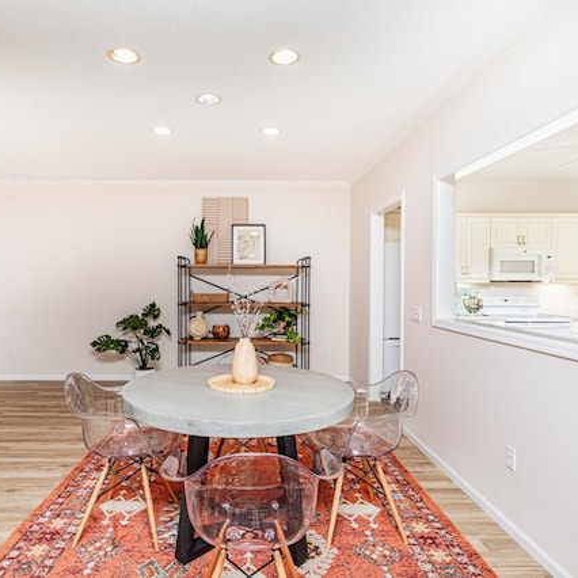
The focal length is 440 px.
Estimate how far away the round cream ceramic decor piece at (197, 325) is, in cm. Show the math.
Edge pixels: (198, 311), (198, 340)
Actual span: about 35.1 cm
Span in the image = 340 - 311 = 29 px
Depth = focal length * actual span / span in the image = 440 * 35.1 / 29 = 532.6 cm
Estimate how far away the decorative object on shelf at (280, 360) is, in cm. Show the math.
Edge pixels: (267, 357), (294, 360)
Actual span: about 30.8 cm
Span in the image = sqrt((294 - 267)^2 + (360 - 357)^2) = 27 px
Depth = focal length * actual span / span in the image = 440 * 30.8 / 27 = 501.9 cm
